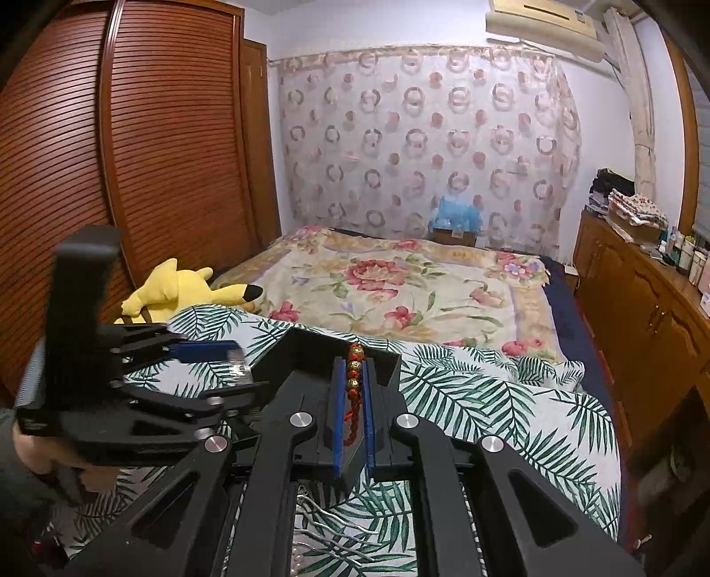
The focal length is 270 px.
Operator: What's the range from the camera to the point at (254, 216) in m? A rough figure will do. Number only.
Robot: 1.3
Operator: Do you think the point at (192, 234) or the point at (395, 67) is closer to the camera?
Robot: point at (192, 234)
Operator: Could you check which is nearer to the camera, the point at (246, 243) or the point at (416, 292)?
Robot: point at (416, 292)
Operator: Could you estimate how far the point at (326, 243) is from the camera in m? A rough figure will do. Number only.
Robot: 1.4
